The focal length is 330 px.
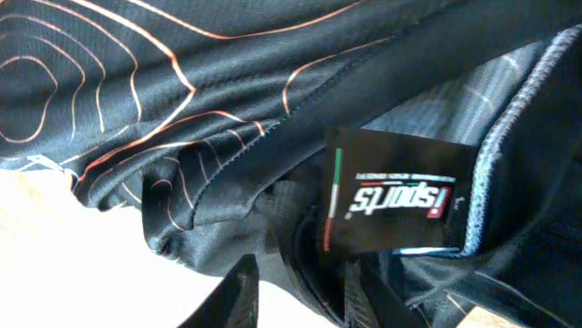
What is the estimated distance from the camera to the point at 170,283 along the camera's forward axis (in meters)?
0.19

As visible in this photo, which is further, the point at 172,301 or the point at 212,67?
the point at 172,301

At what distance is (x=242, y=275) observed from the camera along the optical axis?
80 millimetres

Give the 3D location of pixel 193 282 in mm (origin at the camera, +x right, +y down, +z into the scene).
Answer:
(-53, 65, 185)

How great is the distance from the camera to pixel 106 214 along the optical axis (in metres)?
0.19

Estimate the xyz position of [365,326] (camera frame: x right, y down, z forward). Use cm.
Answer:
(1.5, 3.2, 6.6)

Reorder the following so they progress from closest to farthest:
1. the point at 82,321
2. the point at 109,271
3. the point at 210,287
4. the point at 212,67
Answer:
the point at 212,67 < the point at 210,287 < the point at 109,271 < the point at 82,321

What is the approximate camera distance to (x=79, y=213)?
0.20 meters

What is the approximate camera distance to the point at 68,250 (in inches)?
8.22

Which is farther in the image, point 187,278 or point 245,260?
point 187,278

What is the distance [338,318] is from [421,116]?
0.07 m

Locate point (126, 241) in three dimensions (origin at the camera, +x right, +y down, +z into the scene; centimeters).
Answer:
(-9.3, 4.4, 19.1)

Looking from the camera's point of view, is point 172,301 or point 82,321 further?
point 82,321

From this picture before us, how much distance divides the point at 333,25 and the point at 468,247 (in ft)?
0.27

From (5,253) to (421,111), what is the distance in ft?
0.90

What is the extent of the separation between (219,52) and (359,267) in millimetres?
83

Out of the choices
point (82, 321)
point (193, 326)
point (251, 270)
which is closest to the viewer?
point (193, 326)

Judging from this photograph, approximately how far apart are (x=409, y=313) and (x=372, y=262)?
1.18 inches

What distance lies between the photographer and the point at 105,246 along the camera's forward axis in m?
0.20

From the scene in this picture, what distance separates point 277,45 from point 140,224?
129mm

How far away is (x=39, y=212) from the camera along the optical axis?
0.676 ft

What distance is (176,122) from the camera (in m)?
0.13

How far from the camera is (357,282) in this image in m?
0.08
